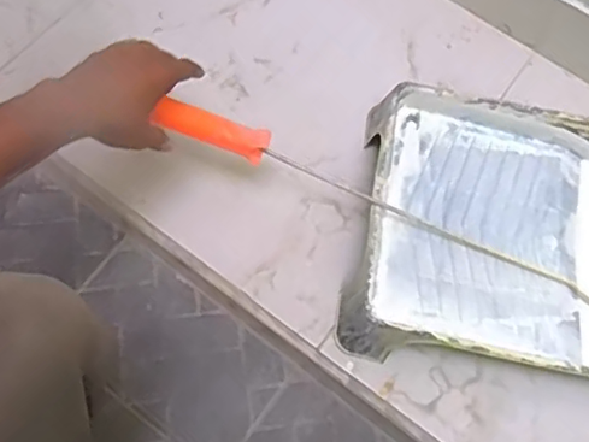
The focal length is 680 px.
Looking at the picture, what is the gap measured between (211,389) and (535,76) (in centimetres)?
55.2

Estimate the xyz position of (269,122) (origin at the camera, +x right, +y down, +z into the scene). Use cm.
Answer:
(-3.1, -11.7, 80.0)

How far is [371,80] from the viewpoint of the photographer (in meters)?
0.842

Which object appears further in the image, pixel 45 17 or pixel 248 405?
pixel 45 17

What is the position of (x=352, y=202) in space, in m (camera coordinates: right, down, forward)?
(0.064, -0.021, 0.771)

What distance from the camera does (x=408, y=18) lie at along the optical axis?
886 millimetres

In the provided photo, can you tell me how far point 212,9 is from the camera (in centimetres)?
86.3

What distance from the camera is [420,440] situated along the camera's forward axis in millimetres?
691

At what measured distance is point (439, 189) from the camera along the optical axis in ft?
2.427

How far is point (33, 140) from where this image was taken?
1.529 feet

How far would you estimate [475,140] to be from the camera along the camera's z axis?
77.8 centimetres

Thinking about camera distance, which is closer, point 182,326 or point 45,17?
point 182,326

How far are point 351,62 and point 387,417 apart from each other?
428mm

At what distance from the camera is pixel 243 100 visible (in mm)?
810

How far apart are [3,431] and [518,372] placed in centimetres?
52.5

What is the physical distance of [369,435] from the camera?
0.742 m

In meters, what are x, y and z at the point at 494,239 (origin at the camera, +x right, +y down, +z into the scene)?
(0.210, 0.019, 0.728)

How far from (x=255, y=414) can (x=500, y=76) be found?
51.0 cm

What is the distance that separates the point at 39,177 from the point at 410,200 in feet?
1.429

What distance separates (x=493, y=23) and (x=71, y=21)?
0.541 meters
